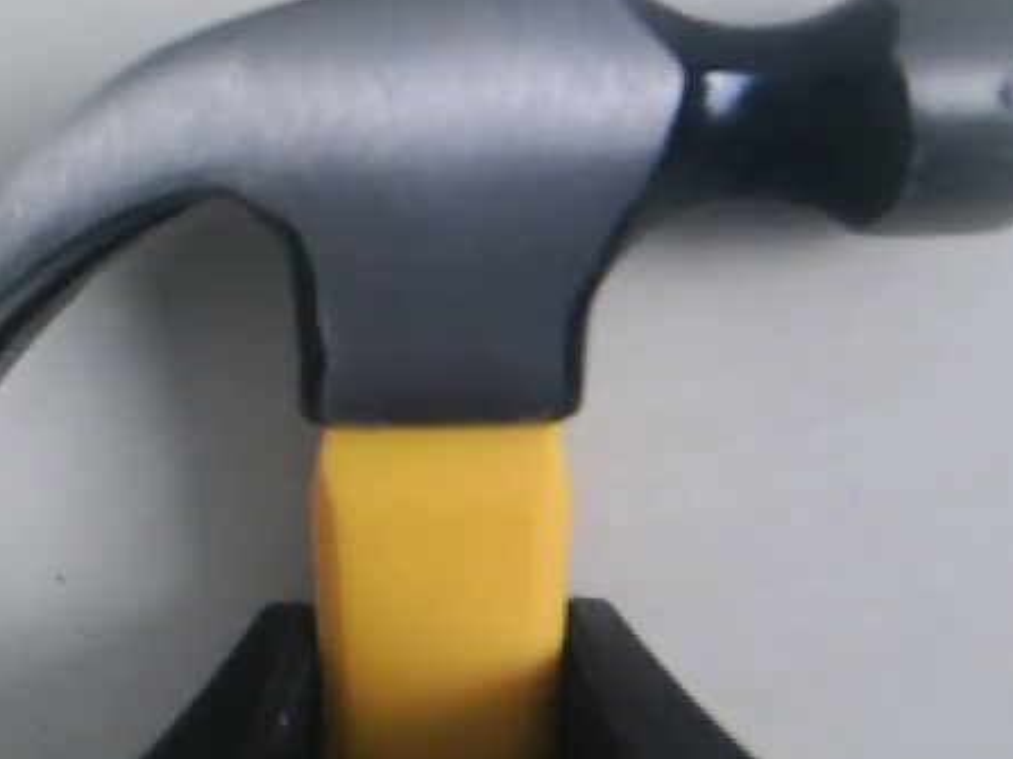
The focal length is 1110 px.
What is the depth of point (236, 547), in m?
0.14
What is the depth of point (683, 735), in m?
0.09
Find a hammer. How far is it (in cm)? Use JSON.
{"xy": [456, 143], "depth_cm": 8.6}
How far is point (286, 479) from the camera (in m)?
0.14
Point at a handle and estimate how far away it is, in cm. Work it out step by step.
Pixel: (440, 519)
Edge pixels: (325, 693), (551, 693)
Span in pixels = 551 - 325 = 226 px
True span ≈ 2.0 cm
Depth = focal length · true span / span in pixels = 1110 · 2.0 / 226 = 9.8 cm
